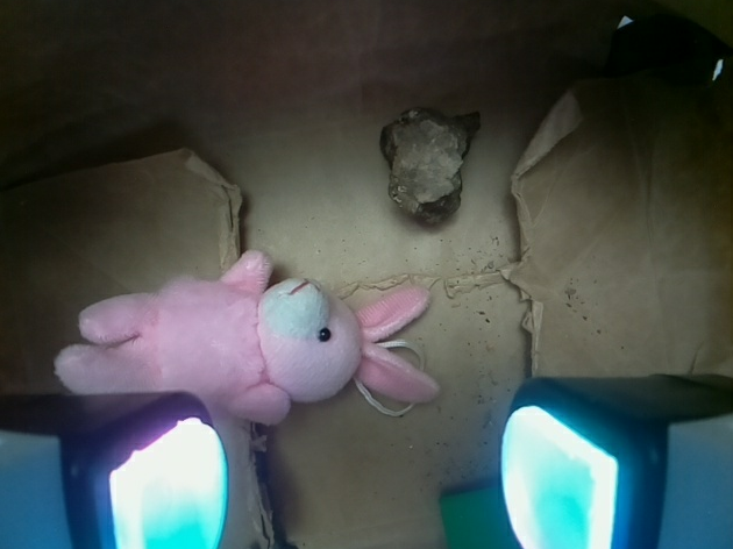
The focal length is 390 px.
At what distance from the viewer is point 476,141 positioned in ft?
0.50

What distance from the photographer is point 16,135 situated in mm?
119

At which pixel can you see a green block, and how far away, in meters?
[472, 520], 0.133 meters

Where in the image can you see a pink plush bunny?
(247, 341)

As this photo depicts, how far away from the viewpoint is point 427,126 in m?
0.14

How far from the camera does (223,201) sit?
0.465 ft

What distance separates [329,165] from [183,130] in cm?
5.8

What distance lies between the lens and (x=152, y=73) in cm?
12.2

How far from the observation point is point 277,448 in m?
0.14

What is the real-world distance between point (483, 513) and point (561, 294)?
0.281 ft

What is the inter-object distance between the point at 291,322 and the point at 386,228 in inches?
2.36

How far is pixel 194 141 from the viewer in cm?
14.3

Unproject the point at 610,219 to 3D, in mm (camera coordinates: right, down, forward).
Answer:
(93, -21, 145)

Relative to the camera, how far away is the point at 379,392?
0.14 metres

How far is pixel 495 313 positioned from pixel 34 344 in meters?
0.18

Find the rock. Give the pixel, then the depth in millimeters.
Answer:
(426, 163), 139 millimeters

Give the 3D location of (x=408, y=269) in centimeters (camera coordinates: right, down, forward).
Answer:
(1.6, -0.2, 14.7)
